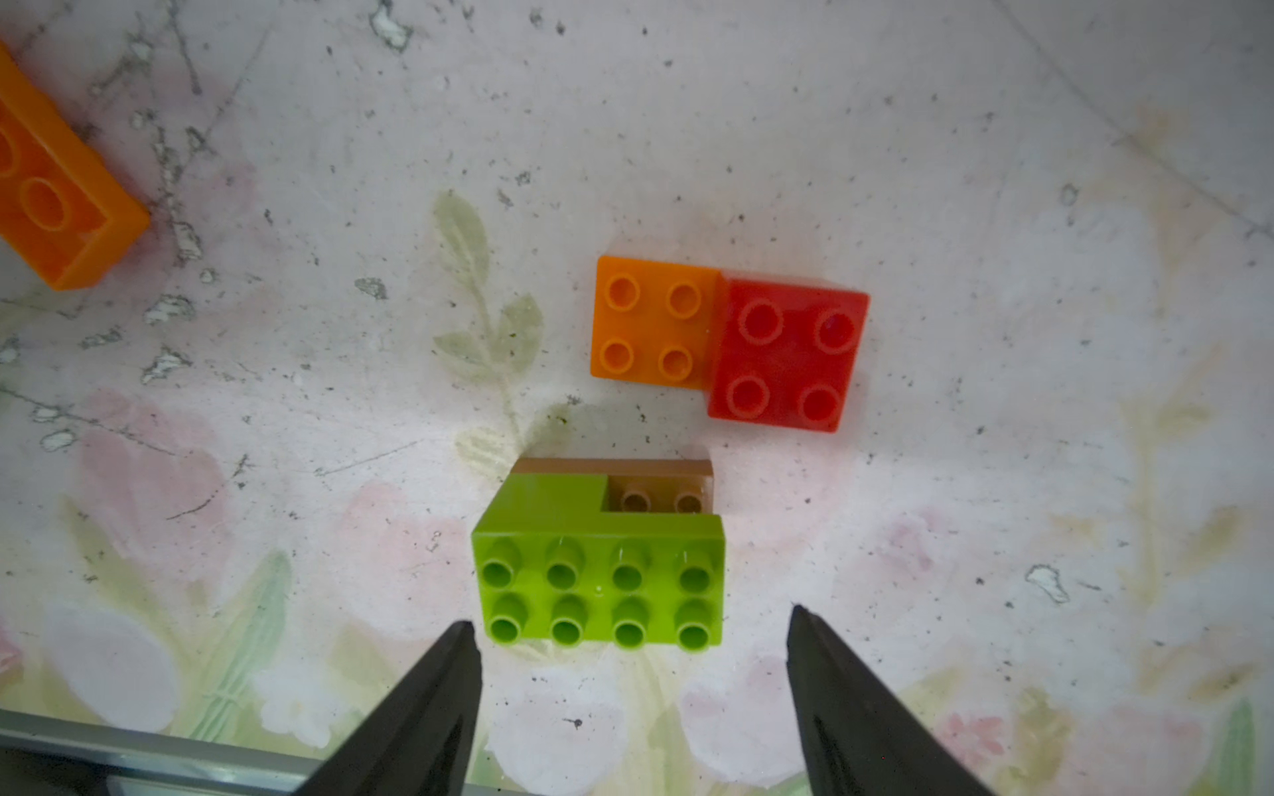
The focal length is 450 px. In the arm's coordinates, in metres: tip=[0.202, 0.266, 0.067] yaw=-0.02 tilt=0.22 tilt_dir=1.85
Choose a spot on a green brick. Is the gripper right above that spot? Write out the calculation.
Green brick: at (586, 573)
Going straight down, the gripper lands at: (637, 594)
Offset right in the picture ≈ -0.013 m
Offset up in the picture ≈ 0.004 m
Picture right, in the arm's axes = (cos(yaw), sin(yaw)) = (cos(-0.02), sin(-0.02)) = (1.000, -0.020)
Picture up, in the arm's axes = (-sin(yaw), cos(yaw)) = (0.020, 1.000)
Move = offset right × picture right + offset up × picture up = -0.013 × (1.000, -0.020) + 0.004 × (0.020, 1.000) = (-0.013, 0.004) m
New position = tip + move = (0.202, 0.266) + (-0.013, 0.004) = (0.189, 0.270) m
Distance to move = √((-0.013)² + 0.004²) = 0.014 m
Lined up (within 0.02 m)? 0.014 < 0.02, so yes
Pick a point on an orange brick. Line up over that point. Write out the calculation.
Orange brick: at (652, 305)
Going straight down, the gripper lands at: (637, 594)
Offset right in the picture ≈ 0.002 m
Offset up in the picture ≈ 0.063 m
Picture right, in the arm's axes = (cos(yaw), sin(yaw)) = (cos(-0.02), sin(-0.02)) = (1.000, -0.020)
Picture up, in the arm's axes = (-sin(yaw), cos(yaw)) = (0.020, 1.000)
Move = offset right × picture right + offset up × picture up = 0.002 × (1.000, -0.020) + 0.063 × (0.020, 1.000) = (0.003, 0.063) m
New position = tip + move = (0.202, 0.266) + (0.003, 0.063) = (0.205, 0.329) m
Distance to move = √(0.003² + 0.063²) = 0.063 m
Lined up before the move (within 0.02 m)? 0.063 ≥ 0.02, so no
